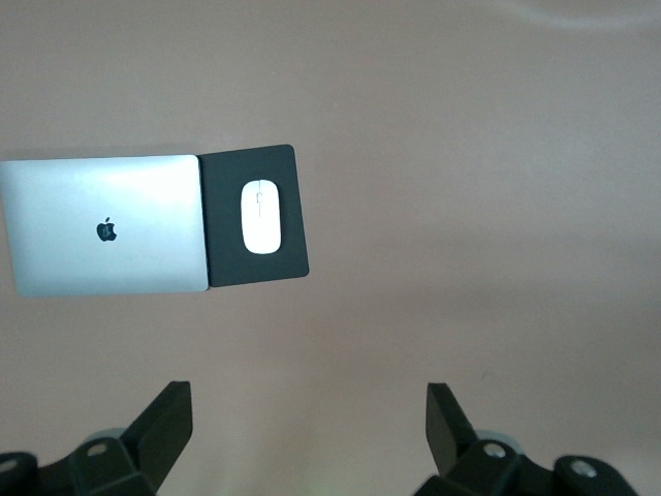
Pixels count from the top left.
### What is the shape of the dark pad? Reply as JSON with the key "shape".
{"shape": "rectangle with rounded corners"}

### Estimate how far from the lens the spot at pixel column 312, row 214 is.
0.629 meters.

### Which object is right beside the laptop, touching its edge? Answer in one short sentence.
The dark mouse pad is right beside the laptop.

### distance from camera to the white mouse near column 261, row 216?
0.618 meters.

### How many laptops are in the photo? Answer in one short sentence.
There is one laptop.

